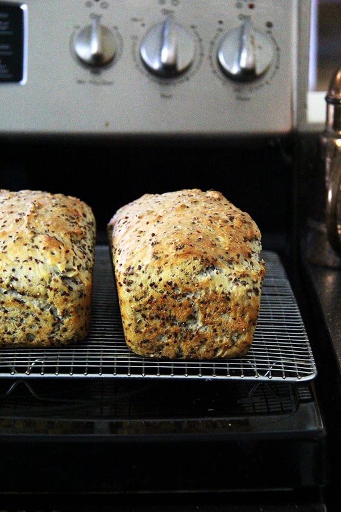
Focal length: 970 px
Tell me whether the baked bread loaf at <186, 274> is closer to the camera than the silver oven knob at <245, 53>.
yes

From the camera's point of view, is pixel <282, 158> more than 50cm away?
yes

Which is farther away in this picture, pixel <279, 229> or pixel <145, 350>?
pixel <279, 229>

